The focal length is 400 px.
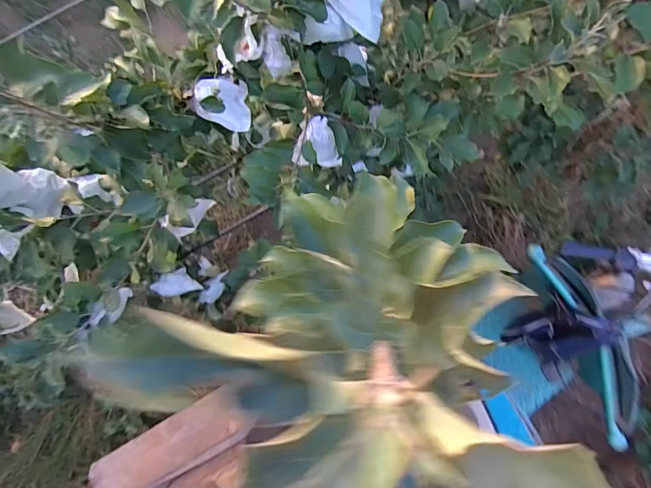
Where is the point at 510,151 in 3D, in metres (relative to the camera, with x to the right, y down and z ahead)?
(0.617, -0.306, 1.287)

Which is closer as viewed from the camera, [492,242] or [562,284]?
[562,284]

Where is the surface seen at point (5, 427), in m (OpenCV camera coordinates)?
(-1.352, 0.778, 1.788)

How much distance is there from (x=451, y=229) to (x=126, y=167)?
65.2cm

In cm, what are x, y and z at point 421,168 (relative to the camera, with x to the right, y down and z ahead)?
(18.9, -14.8, 76.9)

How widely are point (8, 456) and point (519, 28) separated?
249.0 cm

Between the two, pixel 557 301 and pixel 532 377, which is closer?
pixel 557 301

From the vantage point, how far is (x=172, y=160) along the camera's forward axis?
2.843 ft

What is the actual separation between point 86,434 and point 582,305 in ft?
6.75

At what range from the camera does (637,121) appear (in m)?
1.66

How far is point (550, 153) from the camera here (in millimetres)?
1227

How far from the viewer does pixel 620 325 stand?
1.15 meters

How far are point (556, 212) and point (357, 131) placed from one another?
1.28 metres

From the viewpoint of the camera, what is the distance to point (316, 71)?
823 millimetres

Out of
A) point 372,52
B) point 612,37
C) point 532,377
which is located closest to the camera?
point 612,37

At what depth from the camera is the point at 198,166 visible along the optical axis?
1.91 meters

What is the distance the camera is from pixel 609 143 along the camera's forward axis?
1.12 m

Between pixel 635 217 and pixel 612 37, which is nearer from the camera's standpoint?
pixel 612 37

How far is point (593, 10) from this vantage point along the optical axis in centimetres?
53.6

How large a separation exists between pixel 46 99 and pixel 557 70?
794mm

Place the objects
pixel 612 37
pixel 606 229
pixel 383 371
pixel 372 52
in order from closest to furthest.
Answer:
pixel 383 371 < pixel 612 37 < pixel 372 52 < pixel 606 229

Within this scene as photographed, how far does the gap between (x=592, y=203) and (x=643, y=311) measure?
737 millimetres

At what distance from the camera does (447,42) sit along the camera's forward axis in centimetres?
71.6
